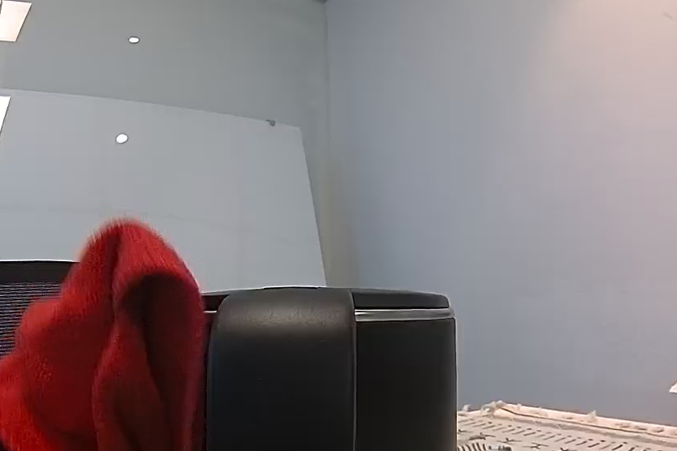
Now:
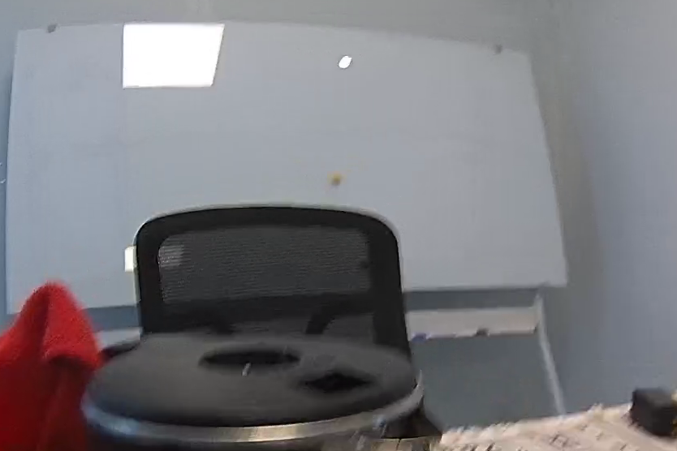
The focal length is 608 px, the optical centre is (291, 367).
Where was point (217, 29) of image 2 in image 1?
[4, 101]
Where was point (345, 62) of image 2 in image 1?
[122, 138]
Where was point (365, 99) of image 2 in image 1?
[141, 171]
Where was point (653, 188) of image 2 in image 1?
[419, 248]
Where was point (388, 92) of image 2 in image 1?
[163, 164]
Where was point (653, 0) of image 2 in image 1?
[426, 71]
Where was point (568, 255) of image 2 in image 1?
hidden
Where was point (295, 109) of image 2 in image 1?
[73, 180]
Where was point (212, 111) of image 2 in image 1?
out of view
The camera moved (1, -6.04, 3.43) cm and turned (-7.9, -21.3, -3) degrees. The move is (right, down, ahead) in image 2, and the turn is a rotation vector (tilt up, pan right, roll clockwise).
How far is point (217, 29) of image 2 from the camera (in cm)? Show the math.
Same point in image 1: (4, 101)
Lens distortion: too large to triangulate
Estimated depth ≈ 172.9 cm
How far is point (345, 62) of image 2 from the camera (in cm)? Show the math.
Same point in image 1: (122, 138)
Lens distortion: too large to triangulate
Estimated depth ≈ 181.8 cm
